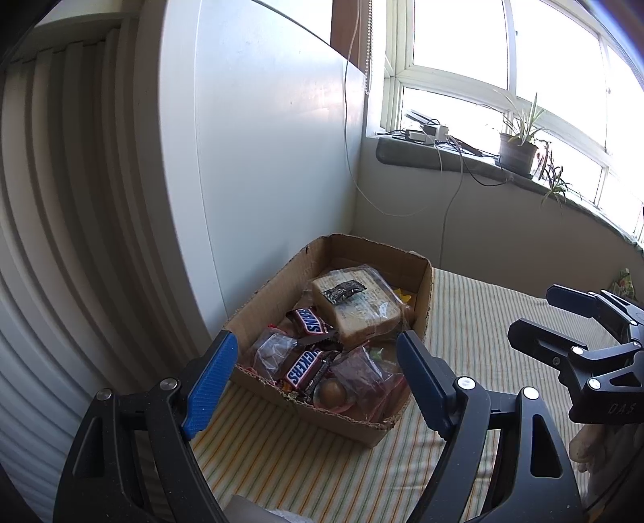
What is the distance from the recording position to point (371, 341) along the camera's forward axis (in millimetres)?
256

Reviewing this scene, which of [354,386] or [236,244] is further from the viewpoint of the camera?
[236,244]

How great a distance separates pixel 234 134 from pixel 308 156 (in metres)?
0.186

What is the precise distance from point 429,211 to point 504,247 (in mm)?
281

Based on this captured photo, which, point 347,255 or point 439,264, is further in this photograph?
point 439,264

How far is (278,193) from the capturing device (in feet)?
1.053

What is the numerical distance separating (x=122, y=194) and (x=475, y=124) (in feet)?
5.112

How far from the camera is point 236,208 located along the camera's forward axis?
246 millimetres

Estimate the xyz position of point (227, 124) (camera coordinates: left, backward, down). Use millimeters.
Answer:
(83, -192, -132)

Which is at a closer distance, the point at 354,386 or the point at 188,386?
the point at 188,386

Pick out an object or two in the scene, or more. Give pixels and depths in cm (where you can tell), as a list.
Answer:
- ribbed white panel (60, 241)
- low cardboard box (423, 294)
- wrapped sandwich (356, 306): 27.0 cm

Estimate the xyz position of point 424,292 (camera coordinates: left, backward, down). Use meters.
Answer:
(-0.140, -0.302, 0.032)

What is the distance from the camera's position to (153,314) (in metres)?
0.289

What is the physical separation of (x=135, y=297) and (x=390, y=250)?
36.4 cm

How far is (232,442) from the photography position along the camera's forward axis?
171 mm

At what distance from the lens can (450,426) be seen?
55 mm

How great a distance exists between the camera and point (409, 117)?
0.929 m

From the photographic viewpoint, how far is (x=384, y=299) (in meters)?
0.274
